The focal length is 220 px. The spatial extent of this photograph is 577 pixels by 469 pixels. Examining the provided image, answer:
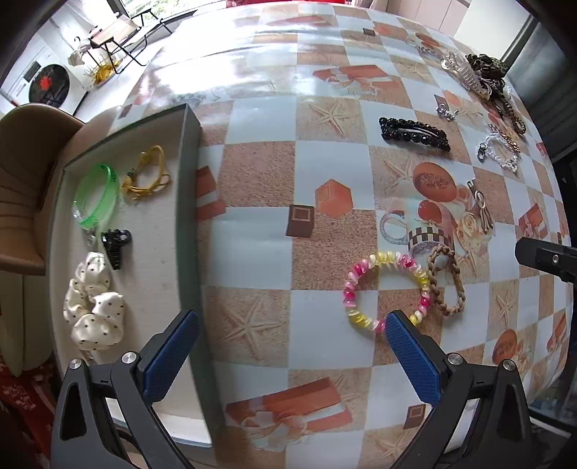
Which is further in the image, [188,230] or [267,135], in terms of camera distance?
[267,135]

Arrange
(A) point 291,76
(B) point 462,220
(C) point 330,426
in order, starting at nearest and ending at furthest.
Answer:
(C) point 330,426
(B) point 462,220
(A) point 291,76

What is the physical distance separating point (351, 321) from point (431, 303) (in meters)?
0.069

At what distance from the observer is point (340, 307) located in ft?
0.522

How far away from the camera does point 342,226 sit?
0.170m

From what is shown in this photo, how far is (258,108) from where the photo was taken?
0.633ft

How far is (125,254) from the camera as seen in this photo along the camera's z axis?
166mm

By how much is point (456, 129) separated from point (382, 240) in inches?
7.33

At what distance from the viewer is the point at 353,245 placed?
16.7cm

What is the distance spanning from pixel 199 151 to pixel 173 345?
0.175 metres

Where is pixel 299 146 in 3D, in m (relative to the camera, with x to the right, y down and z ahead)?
(0.007, -0.089, 0.183)

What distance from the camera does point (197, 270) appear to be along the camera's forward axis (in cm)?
16.3

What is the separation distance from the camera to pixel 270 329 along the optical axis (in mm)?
158

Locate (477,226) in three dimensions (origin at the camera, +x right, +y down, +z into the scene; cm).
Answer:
(18.6, -2.1, 16.5)

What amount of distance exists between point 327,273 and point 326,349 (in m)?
0.058

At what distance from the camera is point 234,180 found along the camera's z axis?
0.180m

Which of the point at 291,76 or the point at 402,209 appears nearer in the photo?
the point at 402,209

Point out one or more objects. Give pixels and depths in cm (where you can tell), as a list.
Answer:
- bench (252, 119): 19.1 cm
- shallow grey tray (189, 188): 16.3 cm
- braided tan bracelet (447, 281)
